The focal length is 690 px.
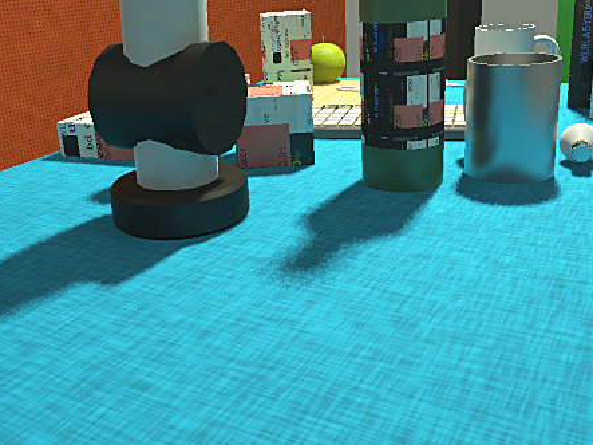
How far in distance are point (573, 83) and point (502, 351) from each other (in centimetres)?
62.7

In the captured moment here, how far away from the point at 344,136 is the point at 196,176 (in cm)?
30.3

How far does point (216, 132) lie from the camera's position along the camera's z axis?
541 mm

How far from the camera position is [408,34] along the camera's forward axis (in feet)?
1.901

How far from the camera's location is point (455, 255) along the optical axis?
0.498 metres

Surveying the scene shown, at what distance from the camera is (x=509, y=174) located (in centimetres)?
63.6

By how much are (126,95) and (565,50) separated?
153.0 cm

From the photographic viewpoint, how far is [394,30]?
1.904 feet

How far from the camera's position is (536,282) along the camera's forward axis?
454mm

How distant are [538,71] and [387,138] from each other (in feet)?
0.457

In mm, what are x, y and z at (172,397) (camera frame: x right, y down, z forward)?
(-63, 89, 350)

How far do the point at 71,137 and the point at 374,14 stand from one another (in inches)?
15.93

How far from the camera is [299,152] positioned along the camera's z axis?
2.369ft

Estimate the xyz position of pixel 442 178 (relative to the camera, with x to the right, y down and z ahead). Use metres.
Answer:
(0.135, -0.041, 0.649)

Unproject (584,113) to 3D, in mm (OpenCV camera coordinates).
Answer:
(359, -137, 882)

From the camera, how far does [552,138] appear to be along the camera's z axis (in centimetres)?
63.5

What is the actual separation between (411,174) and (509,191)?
0.086m

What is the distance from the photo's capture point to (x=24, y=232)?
1.899 feet
